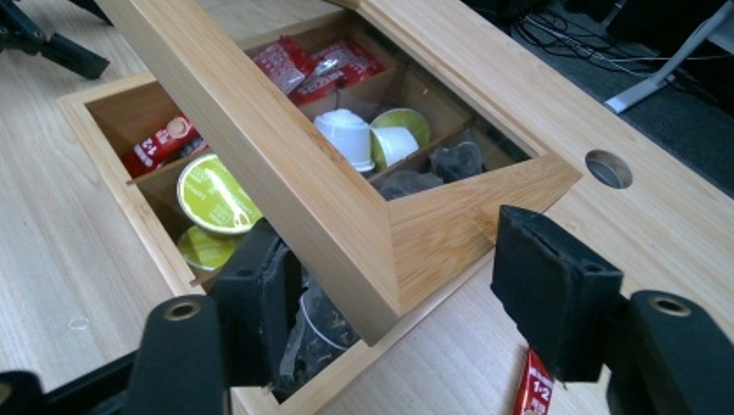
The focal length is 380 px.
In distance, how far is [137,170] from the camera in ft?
0.83

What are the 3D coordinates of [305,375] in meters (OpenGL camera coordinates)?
(-0.029, -0.079, -0.178)

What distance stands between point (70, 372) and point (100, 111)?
0.15 metres

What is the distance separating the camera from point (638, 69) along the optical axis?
1703mm

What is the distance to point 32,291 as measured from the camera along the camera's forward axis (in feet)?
0.76

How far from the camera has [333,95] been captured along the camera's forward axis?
262 mm

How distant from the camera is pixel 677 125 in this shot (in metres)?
1.55

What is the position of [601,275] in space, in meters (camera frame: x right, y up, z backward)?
(0.041, -0.012, -0.067)

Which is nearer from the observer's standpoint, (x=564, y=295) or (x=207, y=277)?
(x=564, y=295)

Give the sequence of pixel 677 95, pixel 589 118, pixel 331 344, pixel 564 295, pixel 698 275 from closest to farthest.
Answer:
pixel 564 295 < pixel 331 344 < pixel 698 275 < pixel 589 118 < pixel 677 95

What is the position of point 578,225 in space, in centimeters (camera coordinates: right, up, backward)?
(18.6, -1.5, -33.3)

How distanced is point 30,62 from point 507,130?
15.78 inches

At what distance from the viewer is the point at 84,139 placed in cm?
20.9

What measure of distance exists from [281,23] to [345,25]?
0.435 ft

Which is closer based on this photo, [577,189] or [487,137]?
[487,137]

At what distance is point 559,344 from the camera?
0.237 ft

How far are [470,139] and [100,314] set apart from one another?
0.26 metres

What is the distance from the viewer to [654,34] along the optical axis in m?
1.75

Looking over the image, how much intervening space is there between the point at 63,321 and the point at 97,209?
0.08 metres

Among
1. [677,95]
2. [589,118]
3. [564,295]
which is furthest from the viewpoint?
[677,95]

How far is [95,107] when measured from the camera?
22.7 cm

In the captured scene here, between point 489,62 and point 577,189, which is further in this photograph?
point 489,62

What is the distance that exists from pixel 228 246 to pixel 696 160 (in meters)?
1.83
